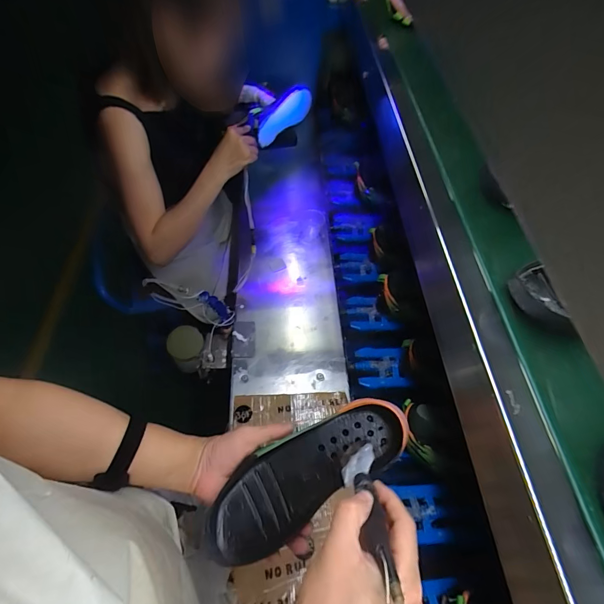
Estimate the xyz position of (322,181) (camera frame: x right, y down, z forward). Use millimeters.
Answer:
(69, -406, 1219)

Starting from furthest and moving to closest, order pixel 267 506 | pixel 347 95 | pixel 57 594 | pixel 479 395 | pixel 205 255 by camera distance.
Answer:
pixel 347 95, pixel 205 255, pixel 479 395, pixel 267 506, pixel 57 594

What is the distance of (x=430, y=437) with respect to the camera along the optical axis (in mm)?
661

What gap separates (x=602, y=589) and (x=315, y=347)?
559 millimetres

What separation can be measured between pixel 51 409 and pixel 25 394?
0.100 ft

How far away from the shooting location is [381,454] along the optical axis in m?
0.41

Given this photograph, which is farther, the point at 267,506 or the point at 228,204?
the point at 228,204

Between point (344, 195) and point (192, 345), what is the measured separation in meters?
0.66

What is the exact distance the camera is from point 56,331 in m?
1.33

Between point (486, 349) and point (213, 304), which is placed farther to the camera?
point (213, 304)

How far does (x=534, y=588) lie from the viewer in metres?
0.59

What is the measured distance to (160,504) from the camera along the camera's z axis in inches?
17.68

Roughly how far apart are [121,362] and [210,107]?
1011 millimetres

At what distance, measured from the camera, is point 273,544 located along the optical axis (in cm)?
38.8

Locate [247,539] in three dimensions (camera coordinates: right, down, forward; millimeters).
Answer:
(-60, 261, 398)

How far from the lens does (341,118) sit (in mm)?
1306

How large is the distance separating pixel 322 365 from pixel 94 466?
1.526 ft

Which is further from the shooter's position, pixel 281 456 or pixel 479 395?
pixel 479 395

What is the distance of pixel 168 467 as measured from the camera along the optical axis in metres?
0.43

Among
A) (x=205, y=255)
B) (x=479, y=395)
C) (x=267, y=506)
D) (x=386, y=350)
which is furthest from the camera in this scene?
(x=205, y=255)

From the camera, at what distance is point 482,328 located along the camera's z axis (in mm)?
427

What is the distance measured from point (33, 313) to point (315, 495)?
1321 millimetres

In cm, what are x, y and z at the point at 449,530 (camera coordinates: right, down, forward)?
(26.2, 40.6, 64.3)
